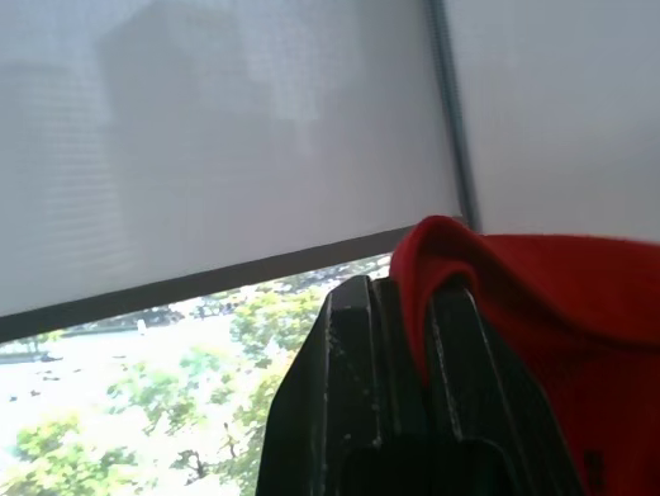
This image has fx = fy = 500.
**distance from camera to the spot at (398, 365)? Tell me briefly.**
About 6.7 cm.

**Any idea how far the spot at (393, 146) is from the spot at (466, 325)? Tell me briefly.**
Estimated: 82.2 cm.

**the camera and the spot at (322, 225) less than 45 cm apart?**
No.

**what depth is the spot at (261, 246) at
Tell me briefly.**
The camera is 78.1 cm from the spot at (261, 246).

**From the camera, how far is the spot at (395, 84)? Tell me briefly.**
I'd say 86.1 cm.

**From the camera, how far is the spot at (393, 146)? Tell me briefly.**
Roughly 86.6 cm from the viewpoint.

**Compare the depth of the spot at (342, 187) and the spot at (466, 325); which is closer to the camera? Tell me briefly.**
The spot at (466, 325) is closest.

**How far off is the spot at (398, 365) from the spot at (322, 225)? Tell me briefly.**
roughly 75.4 cm

